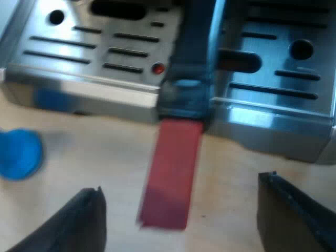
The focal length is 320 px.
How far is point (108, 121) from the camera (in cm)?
32.2
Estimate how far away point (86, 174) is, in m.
0.307
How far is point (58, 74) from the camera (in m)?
0.281
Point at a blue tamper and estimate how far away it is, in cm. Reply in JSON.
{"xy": [18, 154], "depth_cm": 29.9}
